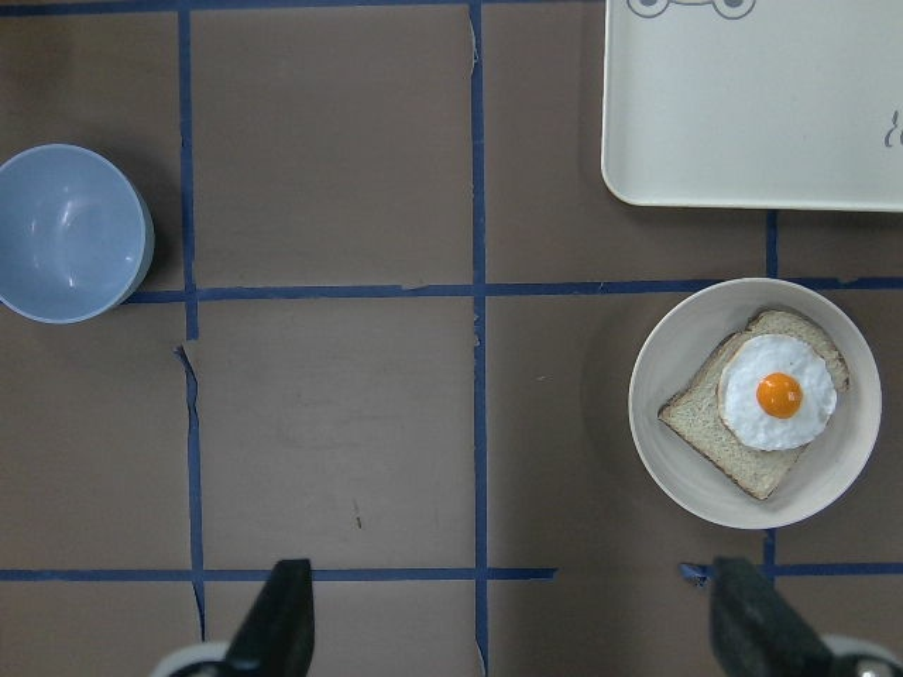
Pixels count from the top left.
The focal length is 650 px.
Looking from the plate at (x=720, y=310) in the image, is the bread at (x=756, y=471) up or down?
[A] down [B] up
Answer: [A]
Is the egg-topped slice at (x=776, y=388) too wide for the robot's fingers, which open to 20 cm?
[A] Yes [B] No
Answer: [B]
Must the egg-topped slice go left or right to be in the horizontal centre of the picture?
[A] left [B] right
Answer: [A]
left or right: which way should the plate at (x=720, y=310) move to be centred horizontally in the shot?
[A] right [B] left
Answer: [B]
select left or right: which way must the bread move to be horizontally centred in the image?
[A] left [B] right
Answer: [A]
